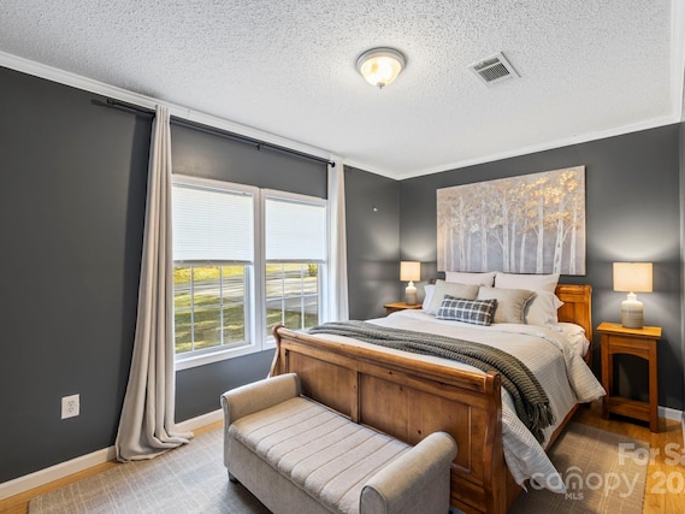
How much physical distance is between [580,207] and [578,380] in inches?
67.4

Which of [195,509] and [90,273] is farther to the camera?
[90,273]

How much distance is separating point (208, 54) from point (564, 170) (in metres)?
3.27

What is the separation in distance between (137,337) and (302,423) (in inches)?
54.3

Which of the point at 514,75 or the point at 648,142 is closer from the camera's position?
the point at 514,75

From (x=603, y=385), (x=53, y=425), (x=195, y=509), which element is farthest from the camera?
(x=603, y=385)

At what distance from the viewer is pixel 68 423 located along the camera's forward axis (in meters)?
2.30

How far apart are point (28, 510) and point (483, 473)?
244 centimetres

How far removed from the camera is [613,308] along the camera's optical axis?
9.93 ft

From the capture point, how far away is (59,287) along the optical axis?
89.5 inches

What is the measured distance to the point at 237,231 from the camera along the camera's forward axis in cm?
316

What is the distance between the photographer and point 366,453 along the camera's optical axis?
1.67 metres

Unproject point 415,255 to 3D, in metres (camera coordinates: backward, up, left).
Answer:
(-4.60, 0.02, -1.02)

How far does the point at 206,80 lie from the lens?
236 cm

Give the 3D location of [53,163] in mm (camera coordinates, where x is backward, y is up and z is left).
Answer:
(-2265, 602, 1844)

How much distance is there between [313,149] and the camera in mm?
3710

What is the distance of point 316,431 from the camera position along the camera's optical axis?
6.18 feet

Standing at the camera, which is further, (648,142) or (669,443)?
(648,142)

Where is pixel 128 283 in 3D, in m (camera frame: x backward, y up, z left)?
(-2.53, -0.19, 1.54)

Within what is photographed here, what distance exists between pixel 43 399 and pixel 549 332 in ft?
11.5

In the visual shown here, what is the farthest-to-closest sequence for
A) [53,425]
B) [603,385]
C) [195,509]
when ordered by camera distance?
1. [603,385]
2. [53,425]
3. [195,509]

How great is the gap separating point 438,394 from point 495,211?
8.88 ft

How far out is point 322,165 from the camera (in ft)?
12.6
